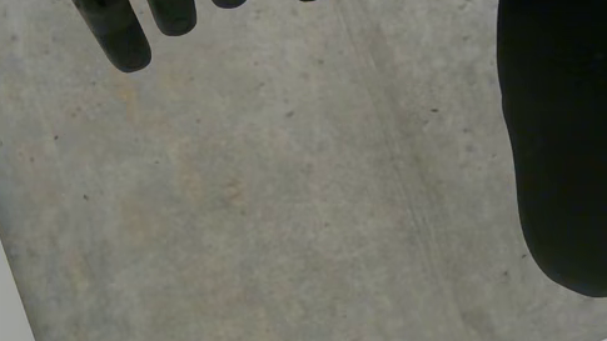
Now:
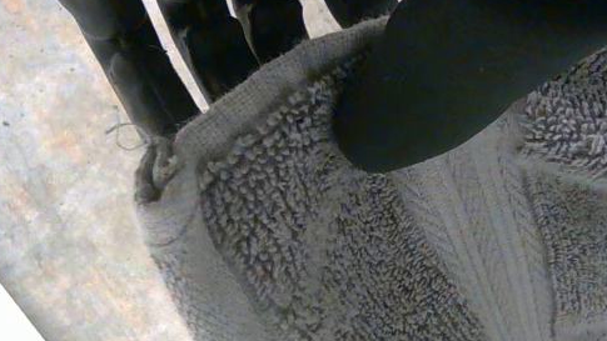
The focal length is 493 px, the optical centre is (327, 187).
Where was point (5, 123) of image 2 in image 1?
[85, 196]
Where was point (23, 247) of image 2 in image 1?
[66, 313]
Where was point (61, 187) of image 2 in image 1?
[116, 266]
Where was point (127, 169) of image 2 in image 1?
[179, 262]
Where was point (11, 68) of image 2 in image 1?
[106, 150]
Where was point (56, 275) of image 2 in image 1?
out of view
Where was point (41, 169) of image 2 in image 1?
[104, 245]
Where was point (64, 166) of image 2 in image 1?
[124, 247]
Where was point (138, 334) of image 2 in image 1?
out of view
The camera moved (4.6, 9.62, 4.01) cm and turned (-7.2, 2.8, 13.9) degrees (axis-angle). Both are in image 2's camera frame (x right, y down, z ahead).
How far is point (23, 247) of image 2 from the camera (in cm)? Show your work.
Same point in image 1: (66, 313)
Lens distortion: small
Without the rotation = (66, 313) rotated by (7.2, -2.8, -13.9) degrees = (74, 313)
Shift in y = 313 − 247 = 66 px
Pixels from centre = 313 − 187 = 126 px
Depth = (focal length × move down − pixels from centre × move ahead) ÷ shift = (493 × 9.62 − 126 × 4.01) ÷ 66 = (4742.66 − 505.26) ÷ 66 = 4237.4 ÷ 66 = 64.2 cm
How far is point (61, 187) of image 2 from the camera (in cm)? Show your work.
Same point in image 1: (116, 266)
Lens distortion: small
Without the rotation = (116, 266) rotated by (7.2, -2.8, -13.9) degrees = (109, 256)
Shift in y = 256 − 187 = 69 px
Pixels from centre = 256 − 187 = 69 px
Depth = (focal length × move down − pixels from centre × move ahead) ÷ shift = (493 × 9.62 − 69 × 4.01) ÷ 69 = (4742.66 − 276.69) ÷ 69 = 4465.97 ÷ 69 = 64.7 cm
